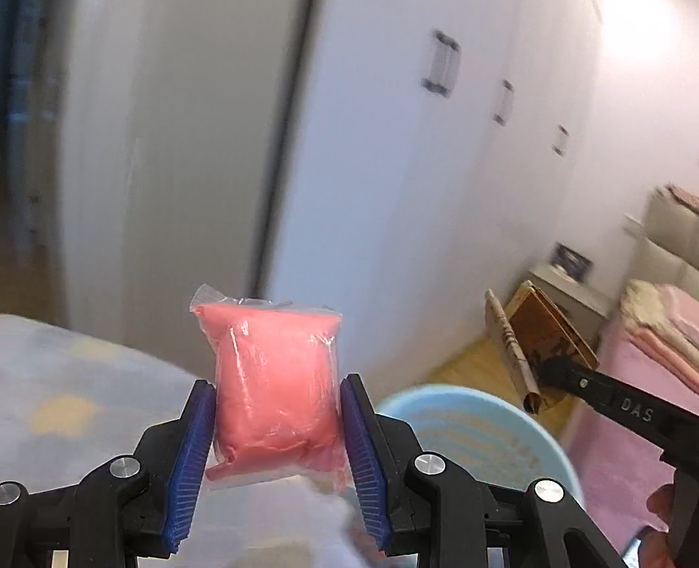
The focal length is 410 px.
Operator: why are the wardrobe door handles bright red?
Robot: They aren't red, the handles on the wardrobe doors are dark grey.
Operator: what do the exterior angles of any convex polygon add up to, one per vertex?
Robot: They always add up to 360 degrees.
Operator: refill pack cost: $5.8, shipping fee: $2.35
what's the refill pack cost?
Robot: $5.8
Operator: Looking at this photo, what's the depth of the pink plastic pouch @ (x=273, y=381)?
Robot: Depth: 11.5 cm.
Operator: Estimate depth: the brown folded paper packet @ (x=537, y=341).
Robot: Looks like 25.3 cm.
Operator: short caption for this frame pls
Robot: Gripper holding a pink packet in a bedroom
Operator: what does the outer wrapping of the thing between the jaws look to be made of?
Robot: clear plastic
